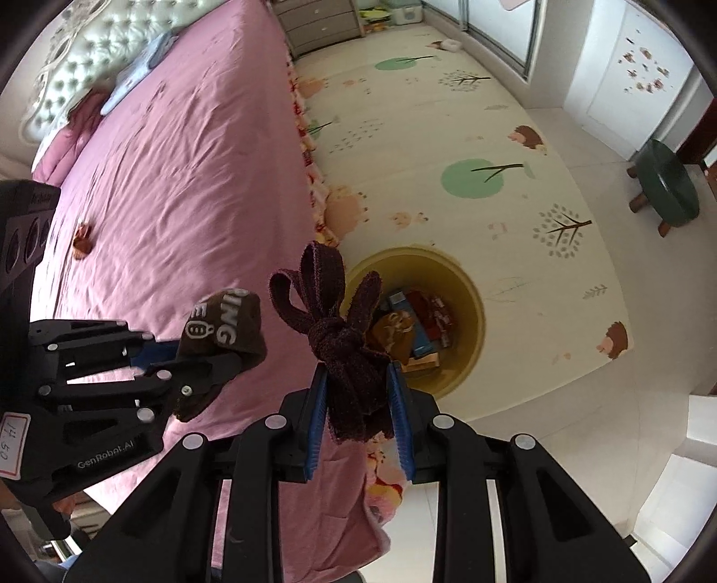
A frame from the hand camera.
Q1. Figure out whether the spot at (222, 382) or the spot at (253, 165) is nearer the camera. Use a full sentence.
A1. Of the two, the spot at (253, 165) and the spot at (222, 382), the one nearest the camera is the spot at (222, 382).

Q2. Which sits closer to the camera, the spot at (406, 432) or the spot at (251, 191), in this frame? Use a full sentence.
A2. For the spot at (406, 432) versus the spot at (251, 191), closer to the camera is the spot at (406, 432).

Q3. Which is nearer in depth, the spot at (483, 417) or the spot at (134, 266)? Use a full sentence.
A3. The nearer to the camera, of the spot at (483, 417) and the spot at (134, 266), is the spot at (134, 266).

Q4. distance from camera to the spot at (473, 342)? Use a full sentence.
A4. Along the camera's viewing axis, the spot at (473, 342) is 45.5cm out.

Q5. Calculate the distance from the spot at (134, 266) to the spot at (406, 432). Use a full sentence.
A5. The real-world distance between the spot at (134, 266) and the spot at (406, 432) is approximately 42.9cm.

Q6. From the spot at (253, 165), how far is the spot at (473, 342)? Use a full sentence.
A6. Taking depth into account, the spot at (253, 165) and the spot at (473, 342) are 45.7cm apart.

